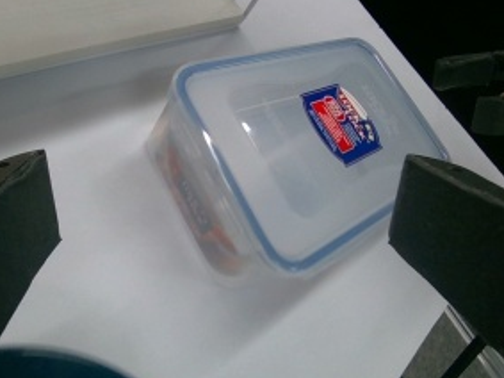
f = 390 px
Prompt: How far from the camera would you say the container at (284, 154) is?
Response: Approx. 20.7 cm.

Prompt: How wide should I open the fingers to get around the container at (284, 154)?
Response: Approx. 12.3 cm.

